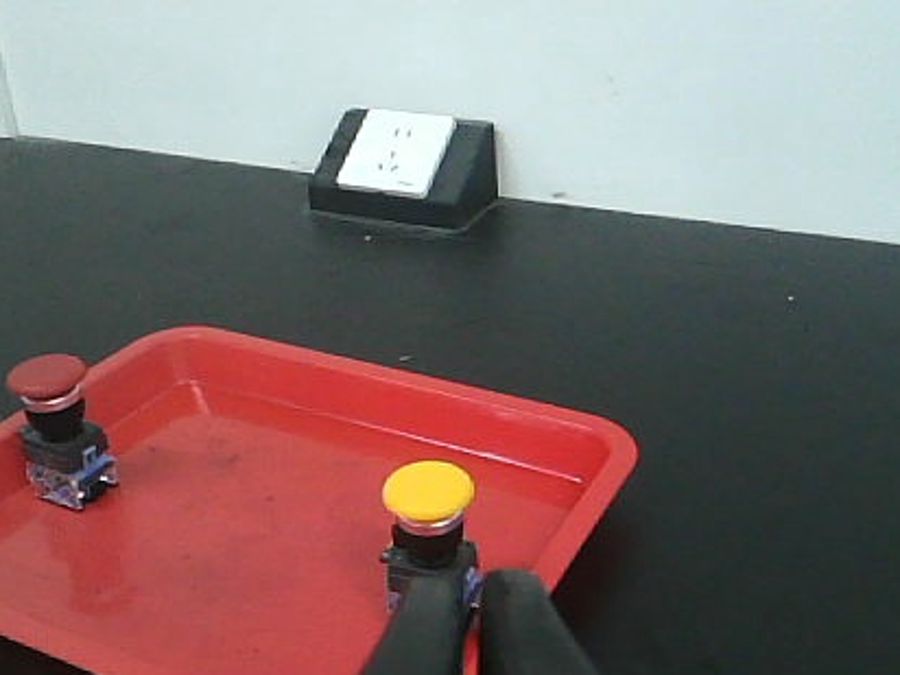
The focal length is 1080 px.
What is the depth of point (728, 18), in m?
0.83
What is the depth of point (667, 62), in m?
0.87
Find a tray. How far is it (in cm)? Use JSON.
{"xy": [219, 584], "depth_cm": 52.2}
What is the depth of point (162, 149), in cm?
112.2
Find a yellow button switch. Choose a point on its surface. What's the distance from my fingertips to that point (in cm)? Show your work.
Where the fingertips would meet: pixel (467, 655), depth ~ 12.0 cm
Yellow button switch: pixel (429, 490), depth ~ 45.4 cm
Ahead = object depth - fingertip depth = 45.4 - 12.0 = 33.4 cm
Right of the fingertips ~ -1.6 cm
Down from the fingertips ~ 1.4 cm
Straight-line distance = sqrt(ahead**2 + right**2 + down**2) = sqrt(33.4**2 + (-1.6)**2 + 1.4**2) = 33.5 cm
